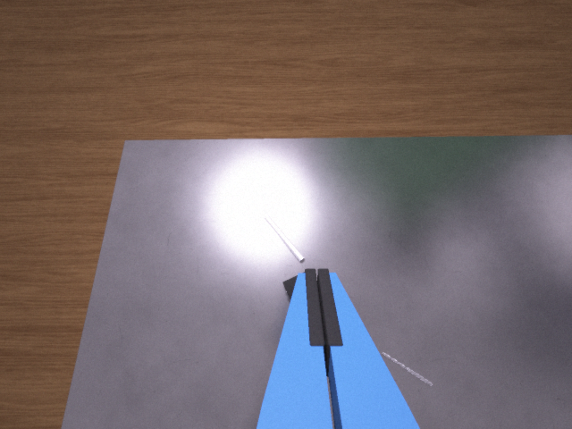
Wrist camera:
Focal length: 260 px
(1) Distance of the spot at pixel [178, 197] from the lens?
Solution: 394 mm
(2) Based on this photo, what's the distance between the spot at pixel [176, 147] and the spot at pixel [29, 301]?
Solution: 1425 mm
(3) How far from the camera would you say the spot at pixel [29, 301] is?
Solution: 1245 mm
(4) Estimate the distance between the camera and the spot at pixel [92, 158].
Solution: 1489 mm
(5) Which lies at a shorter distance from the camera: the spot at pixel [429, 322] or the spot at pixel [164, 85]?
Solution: the spot at pixel [429, 322]
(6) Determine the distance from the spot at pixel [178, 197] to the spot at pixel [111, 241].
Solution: 111 mm
